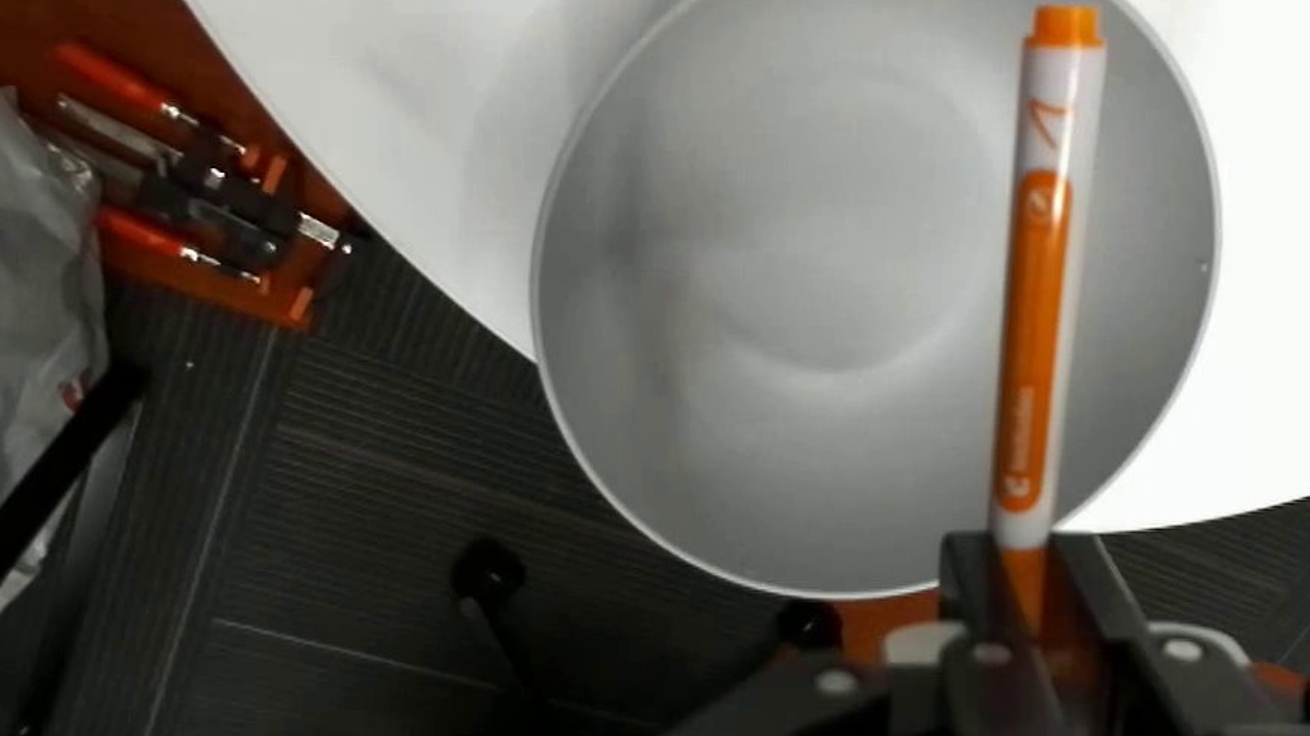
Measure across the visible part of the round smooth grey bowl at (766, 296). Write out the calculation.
True span ≈ 17.2 cm
Edge pixels: (534, 269), (1213, 269)
Span in pixels = 1213 − 534 = 679 px
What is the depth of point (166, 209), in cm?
95.2
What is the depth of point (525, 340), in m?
0.325
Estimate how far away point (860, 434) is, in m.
0.336
